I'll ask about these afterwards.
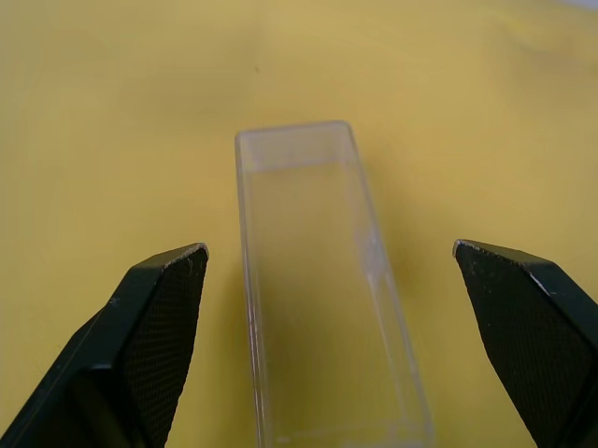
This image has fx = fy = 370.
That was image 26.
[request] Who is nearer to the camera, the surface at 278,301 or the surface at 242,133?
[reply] the surface at 278,301
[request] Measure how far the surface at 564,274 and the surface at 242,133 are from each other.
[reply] Looks like 11.9 centimeters.
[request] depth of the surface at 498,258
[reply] Depth: 8.1 centimeters.
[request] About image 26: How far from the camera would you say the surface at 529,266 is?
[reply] 7.2 centimeters.
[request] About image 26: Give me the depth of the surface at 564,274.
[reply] It's about 7.0 centimeters away.
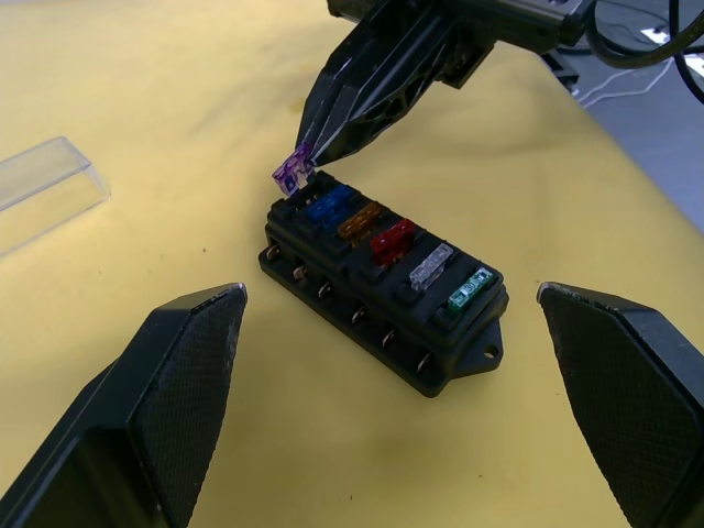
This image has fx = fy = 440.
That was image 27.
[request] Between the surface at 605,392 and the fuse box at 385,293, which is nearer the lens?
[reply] The surface at 605,392 is nearer the lens.
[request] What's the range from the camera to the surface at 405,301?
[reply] Looks like 14.8 centimeters.
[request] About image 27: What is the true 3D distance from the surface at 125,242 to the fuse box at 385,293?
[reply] That's roughly 12.1 centimeters.
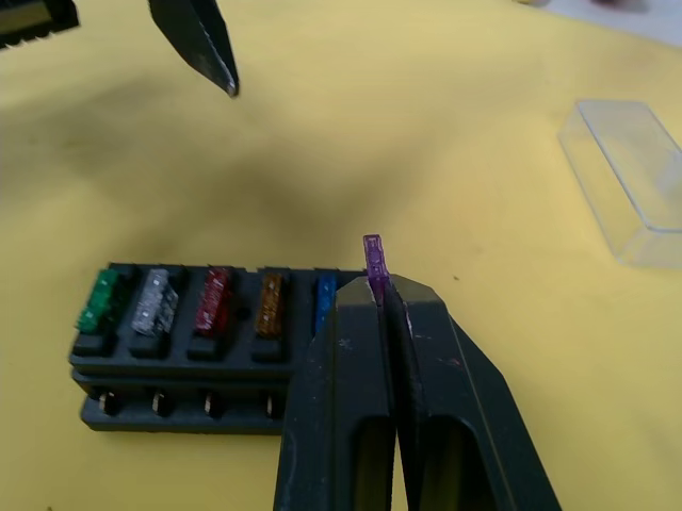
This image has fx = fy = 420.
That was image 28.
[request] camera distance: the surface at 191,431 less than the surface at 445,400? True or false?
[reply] false
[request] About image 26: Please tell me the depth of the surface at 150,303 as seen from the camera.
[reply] Looks like 6.5 centimeters.
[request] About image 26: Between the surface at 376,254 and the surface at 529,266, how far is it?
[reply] Around 5.5 centimeters.
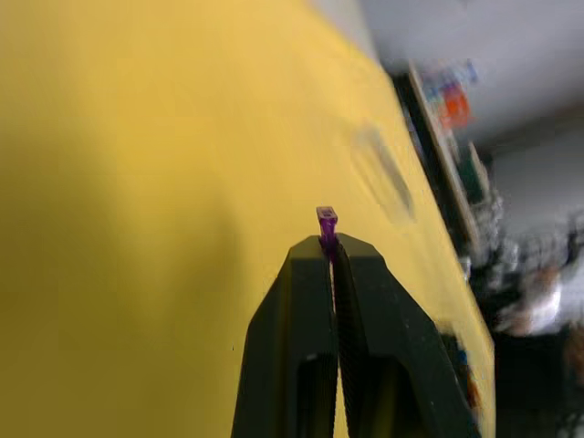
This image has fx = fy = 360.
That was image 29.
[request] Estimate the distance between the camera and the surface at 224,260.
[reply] I'd say 13.3 centimeters.
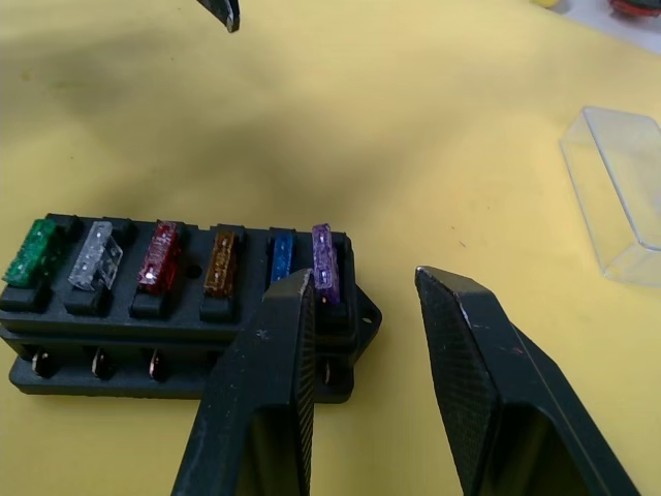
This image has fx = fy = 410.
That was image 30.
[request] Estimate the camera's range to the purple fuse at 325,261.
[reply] Close to 11.2 centimeters.
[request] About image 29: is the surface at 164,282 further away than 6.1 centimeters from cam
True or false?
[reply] true
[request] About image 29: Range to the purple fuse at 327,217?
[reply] It's roughly 9.7 centimeters from the lens.
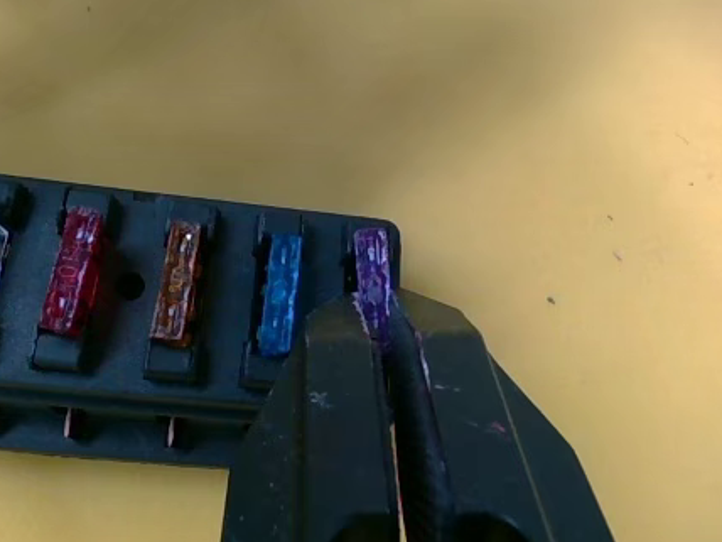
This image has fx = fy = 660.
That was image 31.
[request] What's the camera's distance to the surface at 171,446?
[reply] Estimated at 12.1 centimeters.
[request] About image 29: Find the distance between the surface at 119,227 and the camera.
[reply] Roughly 10.3 centimeters.
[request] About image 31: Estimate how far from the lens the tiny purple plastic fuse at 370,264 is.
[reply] 10.7 centimeters.
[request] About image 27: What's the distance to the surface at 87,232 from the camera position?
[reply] 19.4 centimeters.
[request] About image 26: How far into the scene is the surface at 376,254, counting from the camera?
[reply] Around 12.3 centimeters.
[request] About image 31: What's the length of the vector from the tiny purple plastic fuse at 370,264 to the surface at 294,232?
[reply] 2.0 centimeters
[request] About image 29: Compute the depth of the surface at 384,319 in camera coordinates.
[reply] The camera is 6.3 centimeters from the surface at 384,319.
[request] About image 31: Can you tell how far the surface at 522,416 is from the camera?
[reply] Maybe 7.0 centimeters.
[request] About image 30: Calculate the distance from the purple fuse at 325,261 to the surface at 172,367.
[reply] Roughly 5.4 centimeters.
